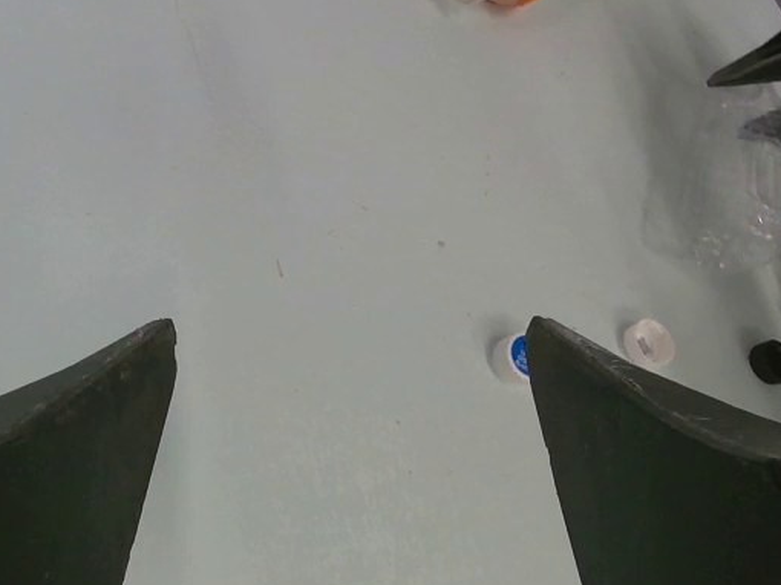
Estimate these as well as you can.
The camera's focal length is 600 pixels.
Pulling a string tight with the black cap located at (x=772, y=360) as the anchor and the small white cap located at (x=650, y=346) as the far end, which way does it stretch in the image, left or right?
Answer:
Left
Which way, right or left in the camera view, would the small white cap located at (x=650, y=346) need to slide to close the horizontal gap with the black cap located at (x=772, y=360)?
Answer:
Right
